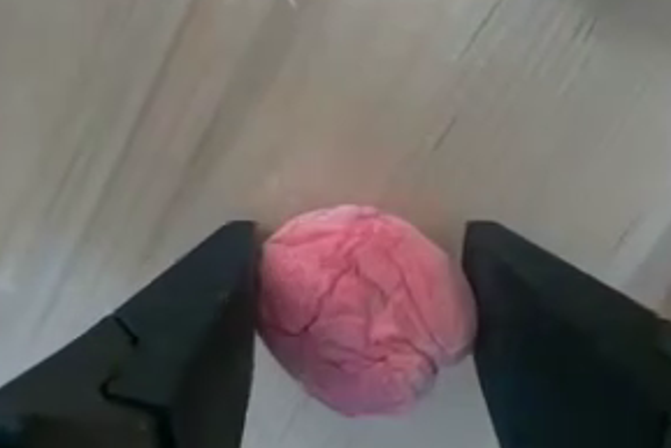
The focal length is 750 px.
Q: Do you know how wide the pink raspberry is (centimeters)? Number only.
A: 2.7
